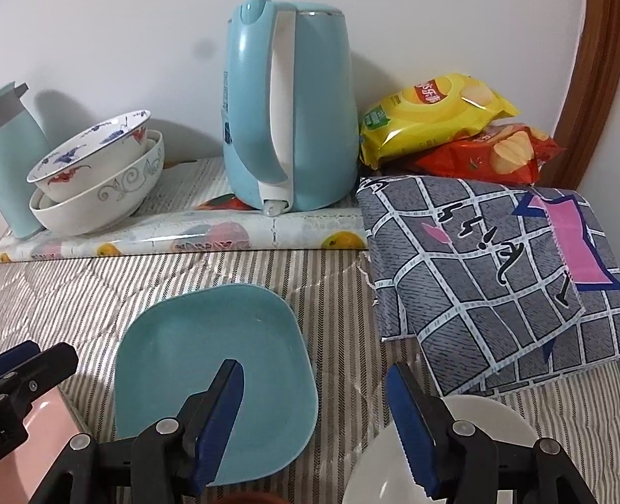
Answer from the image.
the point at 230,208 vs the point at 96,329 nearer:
point at 96,329
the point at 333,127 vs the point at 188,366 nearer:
point at 188,366
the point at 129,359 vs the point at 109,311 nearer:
point at 129,359
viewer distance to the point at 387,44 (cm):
31.9
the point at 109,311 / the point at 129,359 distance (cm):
8.3
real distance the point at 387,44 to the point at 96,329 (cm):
45.3
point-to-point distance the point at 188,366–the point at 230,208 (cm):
17.4
